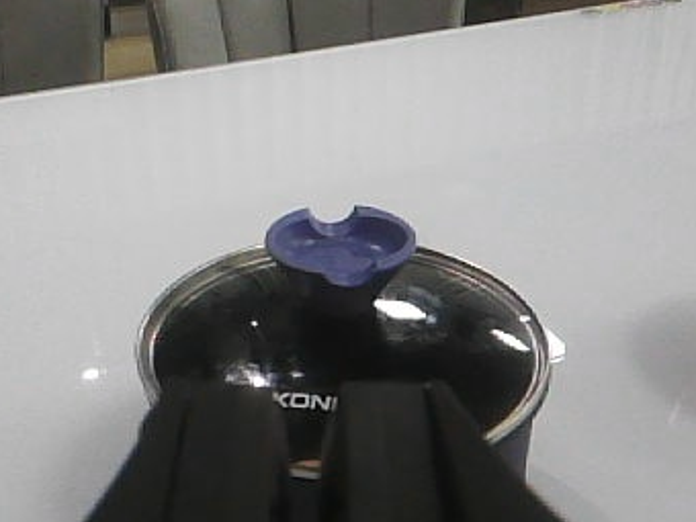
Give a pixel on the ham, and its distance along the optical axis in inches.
Not in this picture.
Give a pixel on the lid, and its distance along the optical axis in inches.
(449, 332), 16.8 inches
